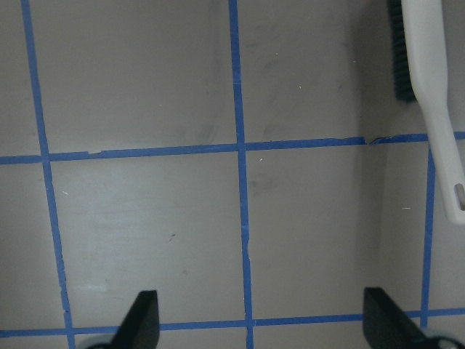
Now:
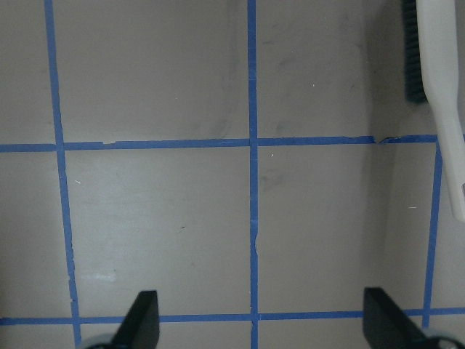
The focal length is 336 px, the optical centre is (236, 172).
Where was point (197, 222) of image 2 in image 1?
[187, 230]
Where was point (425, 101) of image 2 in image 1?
[414, 100]
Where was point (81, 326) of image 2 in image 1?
[75, 336]
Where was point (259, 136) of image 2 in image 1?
[246, 140]
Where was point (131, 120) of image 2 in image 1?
[116, 128]
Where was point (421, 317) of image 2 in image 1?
[419, 318]
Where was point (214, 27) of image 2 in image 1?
[197, 31]
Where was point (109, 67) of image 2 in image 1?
[91, 76]
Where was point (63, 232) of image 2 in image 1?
[53, 243]
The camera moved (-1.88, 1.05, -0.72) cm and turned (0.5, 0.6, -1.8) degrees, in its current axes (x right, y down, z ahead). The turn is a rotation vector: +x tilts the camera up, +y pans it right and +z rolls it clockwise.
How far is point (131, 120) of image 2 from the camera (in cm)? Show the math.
Match in image 1: (116, 128)
Lens distortion: small
Corrected for the turn = (116, 128) rotated by (-0.5, -0.6, 1.8) degrees = (114, 127)
Disparity in x = 114 - 131 = -17 px
Pixels from centre = 114 - 236 = -122 px
Depth = (focal length × move right - pixels from centre × move ahead) / disparity = (336 × (-1.88) - (-122) × (-0.72)) / (-17) = (-631.68 - 87.84) / (-17) = -719.52 / (-17) = 42.3 cm
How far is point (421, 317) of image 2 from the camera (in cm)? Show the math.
Match in image 1: (419, 318)
Lens distortion: small
Corrected for the turn = (419, 318) rotated by (-0.5, -0.6, 1.8) degrees = (410, 326)
Disparity in x = 410 - 421 = -11 px
Pixels from centre = 410 - 236 = 174 px
Depth = (focal length × move right - pixels from centre × move ahead) / disparity = (336 × (-1.88) - 174 × (-0.72)) / (-11) = (-631.68 - (-125.28)) / (-11) = -506.4 / (-11) = 46.0 cm
